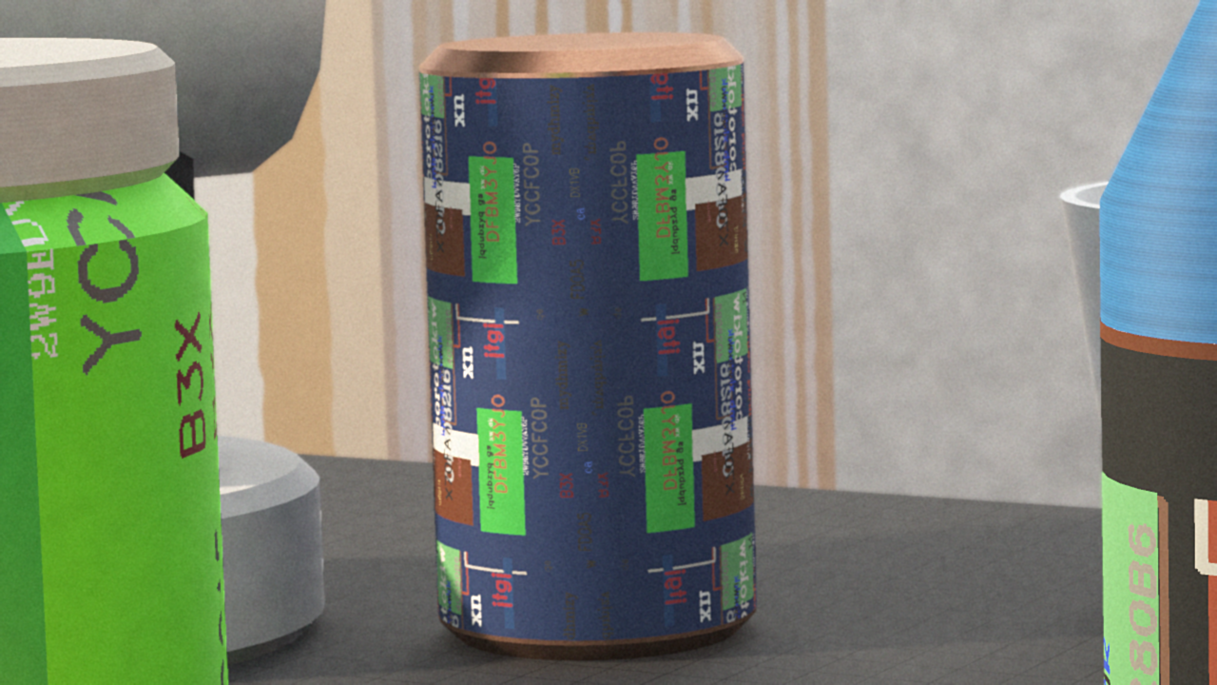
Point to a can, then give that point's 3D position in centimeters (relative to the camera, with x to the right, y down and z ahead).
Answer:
(589, 342), at (-0.4, 0.0, 77.7)

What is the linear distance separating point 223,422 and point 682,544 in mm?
1445

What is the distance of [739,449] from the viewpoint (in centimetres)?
79.9

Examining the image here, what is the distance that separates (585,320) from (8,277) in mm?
349

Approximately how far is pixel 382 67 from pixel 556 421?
1376 millimetres

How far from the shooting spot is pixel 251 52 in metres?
0.798

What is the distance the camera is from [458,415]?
0.793 m

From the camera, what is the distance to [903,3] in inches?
158.44

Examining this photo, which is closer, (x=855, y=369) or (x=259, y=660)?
(x=259, y=660)

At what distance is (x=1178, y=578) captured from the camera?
0.522m

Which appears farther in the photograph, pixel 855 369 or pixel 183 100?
pixel 855 369

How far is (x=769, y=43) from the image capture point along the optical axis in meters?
2.534

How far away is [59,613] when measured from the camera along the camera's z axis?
441 mm

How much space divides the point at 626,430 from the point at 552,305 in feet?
0.094

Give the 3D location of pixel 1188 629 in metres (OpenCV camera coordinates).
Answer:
(0.077, 0.038, 0.522)

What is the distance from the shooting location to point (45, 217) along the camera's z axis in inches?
17.28

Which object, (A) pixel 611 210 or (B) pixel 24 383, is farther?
(A) pixel 611 210

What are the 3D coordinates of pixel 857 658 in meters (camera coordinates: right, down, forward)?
(0.049, 0.063, 0.785)
